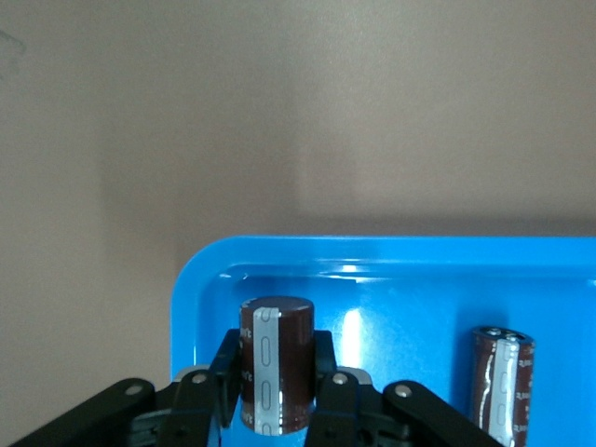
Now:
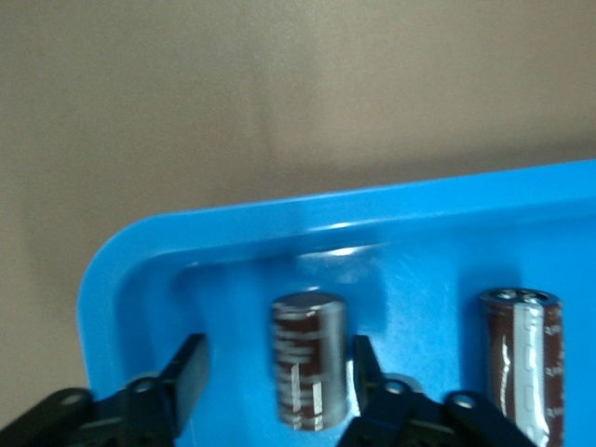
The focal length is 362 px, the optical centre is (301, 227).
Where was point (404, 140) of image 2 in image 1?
[427, 200]
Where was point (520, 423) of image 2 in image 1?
[491, 433]
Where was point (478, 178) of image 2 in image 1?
[479, 240]
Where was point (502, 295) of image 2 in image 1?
[490, 332]
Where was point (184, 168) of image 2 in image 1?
[255, 200]
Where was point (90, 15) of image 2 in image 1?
[203, 80]
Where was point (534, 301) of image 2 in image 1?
[513, 339]
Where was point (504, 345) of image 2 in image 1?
[487, 371]
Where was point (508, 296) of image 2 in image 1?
[494, 333]
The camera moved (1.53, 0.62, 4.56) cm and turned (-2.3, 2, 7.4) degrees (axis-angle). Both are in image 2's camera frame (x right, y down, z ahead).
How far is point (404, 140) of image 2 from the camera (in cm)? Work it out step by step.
Match in image 1: (427, 200)
Lens distortion: small
Without the rotation = (427, 200) rotated by (2.3, -2, -7.4) degrees = (408, 171)
Shift in y = 171 − 140 = 31 px
Pixels from centre = 171 − 227 = -56 px
Depth = (focal length × move down − pixels from centre × move ahead) ÷ shift = (362 × 0.62 − (-56) × 4.56) ÷ 31 = (224.44 − (-255.36)) ÷ 31 = 479.8 ÷ 31 = 15.5 cm
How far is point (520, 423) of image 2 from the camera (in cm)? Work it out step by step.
Match in image 1: (491, 433)
Lens distortion: small
Without the rotation = (491, 433) rotated by (2.3, -2, -7.4) degrees = (494, 387)
Shift in y = 387 − 423 = -36 px
Pixels from centre = 387 − 227 = 160 px
Depth = (focal length × move down − pixels from centre × move ahead) ÷ shift = (362 × 0.62 − 160 × 4.56) ÷ (-36) = (224.44 − 729.6) ÷ (-36) = -505.16 ÷ (-36) = 14.0 cm
